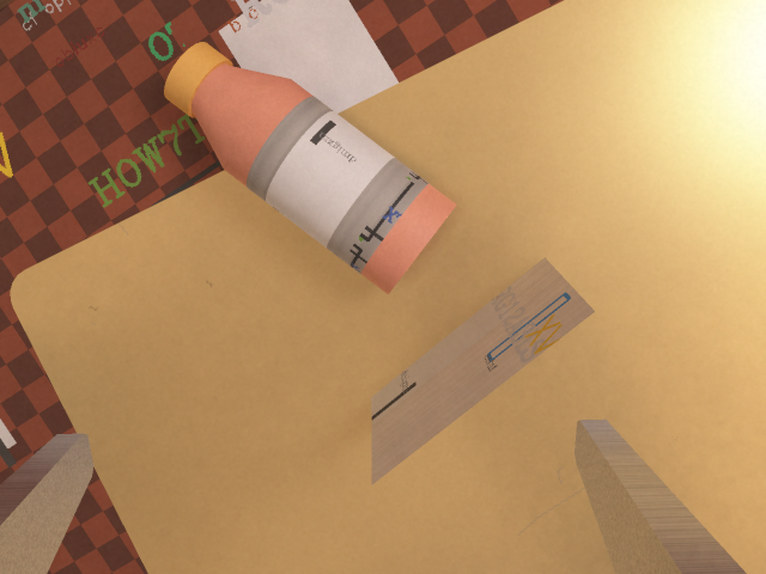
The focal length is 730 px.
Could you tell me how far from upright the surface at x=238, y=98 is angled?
61 deg
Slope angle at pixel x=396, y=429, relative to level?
78 deg
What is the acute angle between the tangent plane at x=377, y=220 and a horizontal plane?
3 deg
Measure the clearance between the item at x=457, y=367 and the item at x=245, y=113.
1.4in
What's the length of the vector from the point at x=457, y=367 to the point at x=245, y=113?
5.4in
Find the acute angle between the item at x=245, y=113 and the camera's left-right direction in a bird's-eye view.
37 deg
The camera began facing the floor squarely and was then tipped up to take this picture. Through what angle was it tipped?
10 deg
